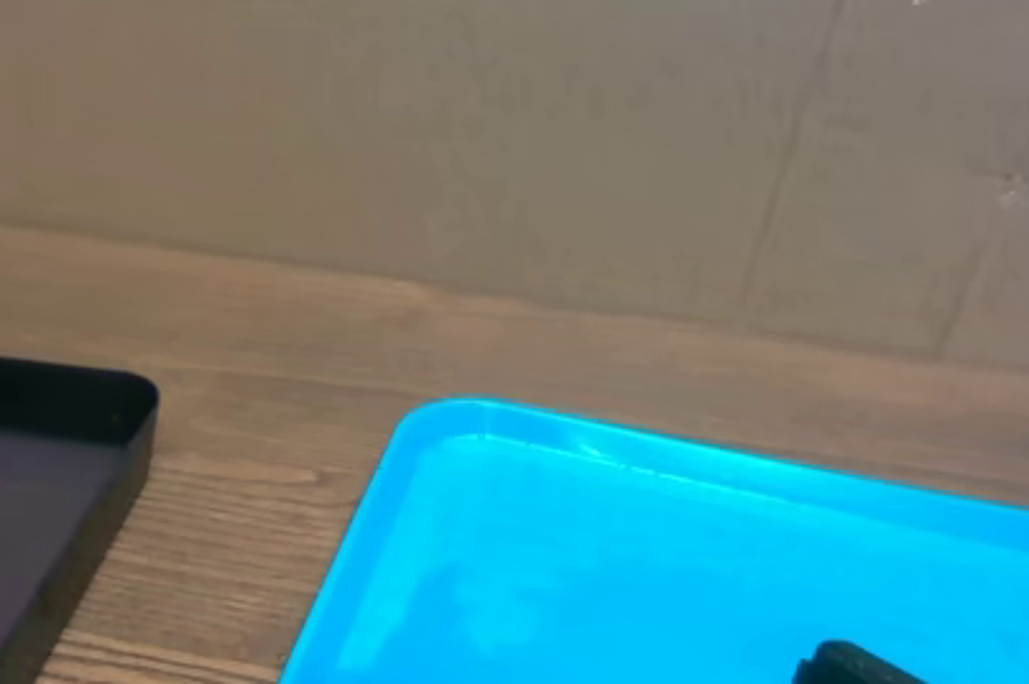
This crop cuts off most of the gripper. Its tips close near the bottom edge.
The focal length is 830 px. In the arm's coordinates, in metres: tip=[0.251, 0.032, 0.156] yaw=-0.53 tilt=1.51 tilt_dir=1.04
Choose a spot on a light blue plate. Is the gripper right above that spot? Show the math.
Light blue plate: at (593, 578)
Spot straight below the gripper: below the image
Offset right in the image ≈ 0.103 m
Offset up in the image ≈ 0.203 m
Image right, in the arm's axes = (cos(yaw), sin(yaw)) = (cos(-0.53), sin(-0.53)) = (0.863, -0.506)
Image up, in the arm's axes = (-sin(yaw), cos(yaw)) = (0.506, 0.863)
Move = offset right × image right + offset up × image up = 0.103 × (0.863, -0.506) + 0.203 × (0.506, 0.863) = (0.192, 0.123) m
Target = tip + move = (0.251, 0.032) + (0.192, 0.123) = (0.443, 0.155) m
Length of the move = √(0.192² + 0.123²) = 0.228 m
Lined up (within 0.02 m)? 0.228 ≥ 0.02, so no
